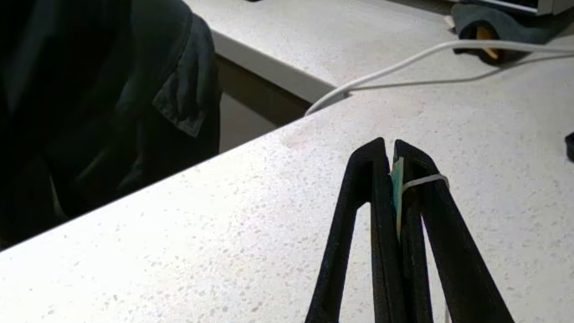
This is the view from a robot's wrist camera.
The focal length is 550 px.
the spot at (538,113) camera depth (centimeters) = 46.6
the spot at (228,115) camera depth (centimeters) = 95.5
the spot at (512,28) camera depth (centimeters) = 57.4
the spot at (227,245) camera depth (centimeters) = 38.1
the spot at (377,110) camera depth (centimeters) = 51.1
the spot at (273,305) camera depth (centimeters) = 32.8
